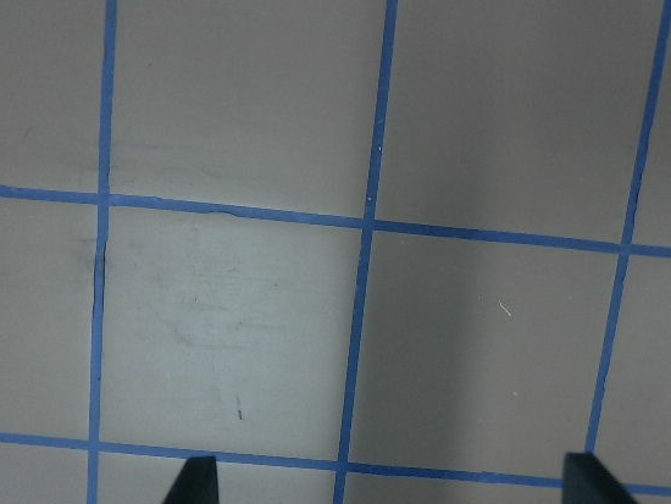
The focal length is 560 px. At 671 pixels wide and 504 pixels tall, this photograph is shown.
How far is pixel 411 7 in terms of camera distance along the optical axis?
494 millimetres

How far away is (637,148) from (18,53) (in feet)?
1.824

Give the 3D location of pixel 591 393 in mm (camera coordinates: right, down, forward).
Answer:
(247, 137, 539)

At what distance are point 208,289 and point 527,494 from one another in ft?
1.222

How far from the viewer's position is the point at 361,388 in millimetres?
538

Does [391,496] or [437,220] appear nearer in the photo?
[437,220]

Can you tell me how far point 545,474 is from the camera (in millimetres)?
550

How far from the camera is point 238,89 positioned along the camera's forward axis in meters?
0.502

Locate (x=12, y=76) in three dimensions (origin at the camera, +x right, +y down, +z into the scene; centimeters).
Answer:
(-28.2, -15.4, 50.0)

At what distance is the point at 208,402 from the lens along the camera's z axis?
539mm

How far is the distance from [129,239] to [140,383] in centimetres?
13.7

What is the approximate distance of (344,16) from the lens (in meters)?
0.495

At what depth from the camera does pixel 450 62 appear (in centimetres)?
50.0

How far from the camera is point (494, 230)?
0.519 meters

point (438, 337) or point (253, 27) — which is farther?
point (438, 337)

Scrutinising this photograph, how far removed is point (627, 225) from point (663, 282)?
6.6cm

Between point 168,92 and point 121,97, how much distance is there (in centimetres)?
4.2

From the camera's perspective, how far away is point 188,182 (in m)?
0.512

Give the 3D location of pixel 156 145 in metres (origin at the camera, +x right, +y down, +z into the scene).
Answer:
(-0.159, -0.095, 0.508)

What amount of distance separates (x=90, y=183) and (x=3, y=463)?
287 mm
